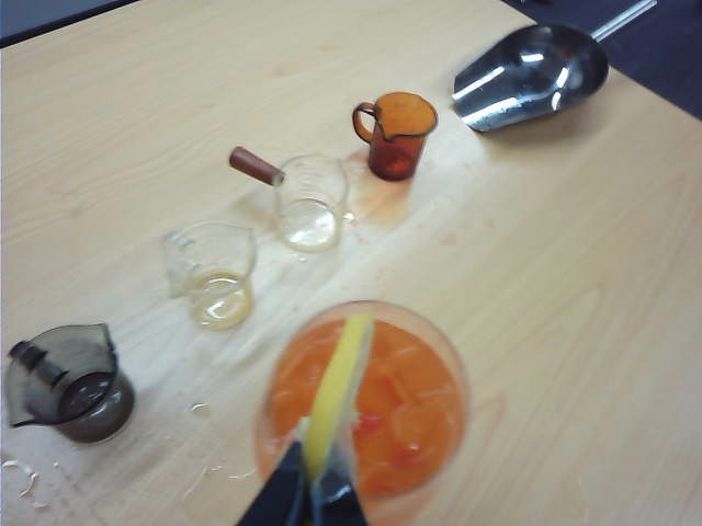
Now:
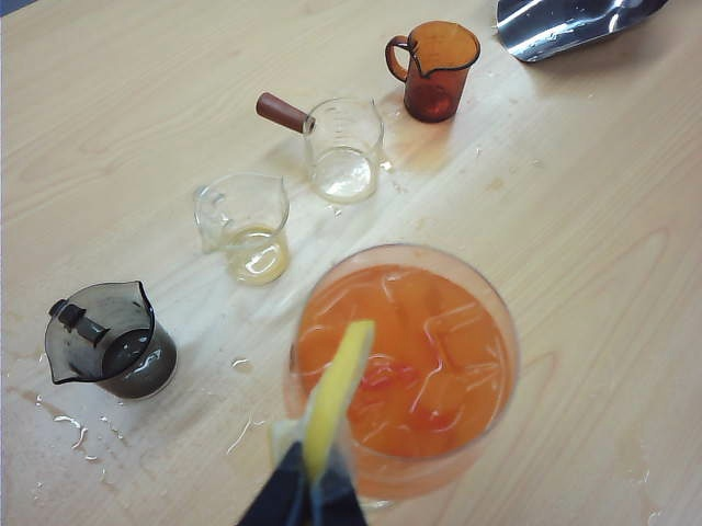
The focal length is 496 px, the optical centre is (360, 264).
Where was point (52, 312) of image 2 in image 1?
[12, 354]
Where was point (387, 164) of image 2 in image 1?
[350, 216]
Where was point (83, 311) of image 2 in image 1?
[44, 354]
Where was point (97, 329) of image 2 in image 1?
[55, 371]
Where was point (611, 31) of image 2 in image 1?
[555, 108]
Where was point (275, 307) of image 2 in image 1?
[238, 351]
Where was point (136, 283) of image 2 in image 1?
[100, 326]
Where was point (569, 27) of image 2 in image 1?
[518, 103]
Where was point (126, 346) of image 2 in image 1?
[83, 389]
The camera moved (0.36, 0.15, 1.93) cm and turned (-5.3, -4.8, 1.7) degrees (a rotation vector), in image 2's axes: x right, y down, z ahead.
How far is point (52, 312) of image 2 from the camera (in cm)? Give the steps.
In image 1: (12, 354)
Lens distortion: small
Without the rotation = (12, 354) rotated by (5.3, 4.8, -1.7) degrees = (77, 313)
Disparity in x = 77 - 52 = 25 px
Pixels from centre = 77 - 360 = -283 px
Depth = (focal length × move right - pixels from centre × move ahead) / disparity = (496 × 0.36 - (-283) × 1.93) / 25 = (178.56 - (-546.19)) / 25 = 724.75 / 25 = 29.0 cm
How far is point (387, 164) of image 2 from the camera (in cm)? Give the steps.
In image 1: (350, 216)
Lens distortion: small
Without the rotation = (350, 216) rotated by (5.3, 4.8, -1.7) degrees = (390, 169)
Disparity in y = 169 - 164 = 5 px, too small to triangulate
Depth ≈ 42.3 cm
